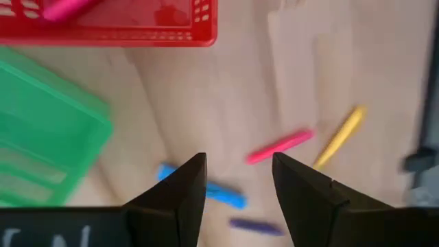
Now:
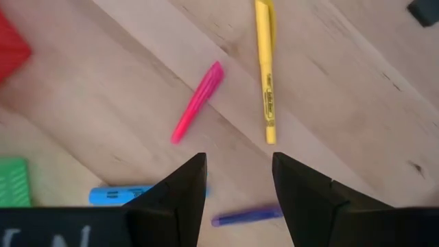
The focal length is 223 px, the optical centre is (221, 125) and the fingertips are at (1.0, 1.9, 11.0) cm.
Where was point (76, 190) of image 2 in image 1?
[142, 159]
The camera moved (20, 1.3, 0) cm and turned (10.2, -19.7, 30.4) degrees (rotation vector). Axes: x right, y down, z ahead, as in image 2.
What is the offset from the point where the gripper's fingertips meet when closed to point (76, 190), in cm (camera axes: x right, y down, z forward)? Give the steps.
Match in image 1: (142, 159)
Lens distortion: small
Without the rotation = (142, 159) rotated by (-10.2, 19.7, -30.4) degrees = (255, 214)
Parallax in x = 255 - 76 = 179 px
Pixels from centre = 255 - 221 = 34 px
Depth = (focal length × move right - pixels from centre × move ahead) / parallax = (223 × 20 - 34 × 0) / 179 = (4460 - 0) / 179 = 4460 / 179 = 24.9 cm
Right of the camera ≈ -16.4 cm
Down from the camera ≈ 7.4 cm
From the fingertips = (right, down, depth) - fingertips = (-16.4, 7.4, 24.9) - (1.0, 1.9, 11.0) = (-17.4, 5.5, 13.9) cm
Between the fingers? no
